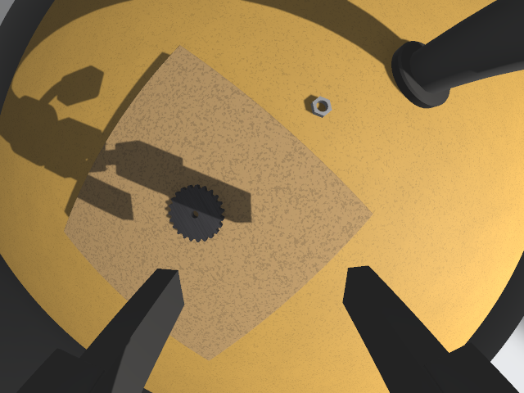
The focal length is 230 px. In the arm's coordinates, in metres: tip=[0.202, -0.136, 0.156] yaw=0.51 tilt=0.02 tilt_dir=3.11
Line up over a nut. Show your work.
Nut: at (324, 102)
Going straight down, the gripper lands at: (264, 240)
Offset right in the image: about 0.066 m
Offset up in the image: about 0.134 m
Image right, in the arm's axes = (cos(yaw), sin(yaw)) = (cos(0.51), sin(0.51)) = (0.873, 0.488)
Image up, in the arm's axes = (-sin(yaw), cos(yaw)) = (-0.488, 0.873)
Move = offset right * image right + offset up * image up = 0.066 * (0.873, 0.488) + 0.134 * (-0.488, 0.873) = (-0.008, 0.149) m
Target = tip + move = (0.202, -0.136) + (-0.008, 0.149) = (0.194, 0.013) m
Length of the move = sqrt((-0.008)^2 + 0.149^2) = 0.149 m
Already lined up (within 0.02 m)? 0.149 >= 0.02, so no
